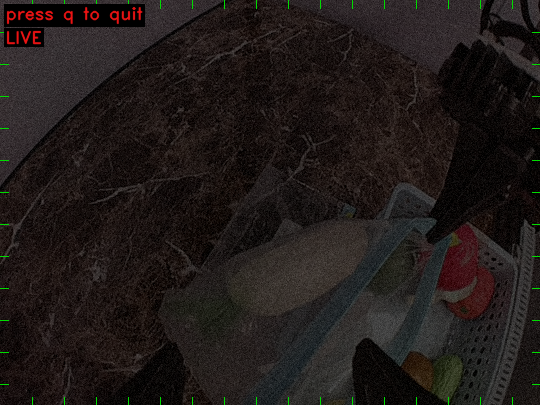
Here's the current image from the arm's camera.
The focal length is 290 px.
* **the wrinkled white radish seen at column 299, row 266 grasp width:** 2.1 inches
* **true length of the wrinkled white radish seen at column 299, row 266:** 4.9 inches
